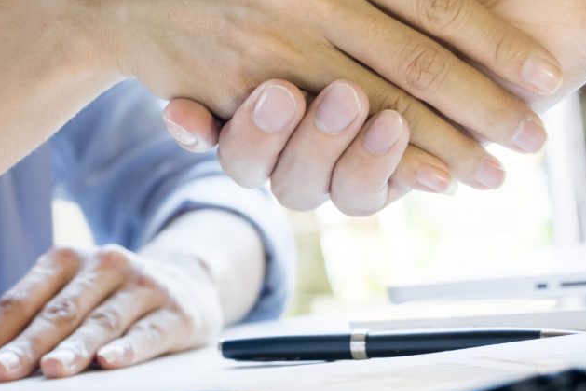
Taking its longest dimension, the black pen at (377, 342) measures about 138 mm.
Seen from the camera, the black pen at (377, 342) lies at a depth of 632 mm.
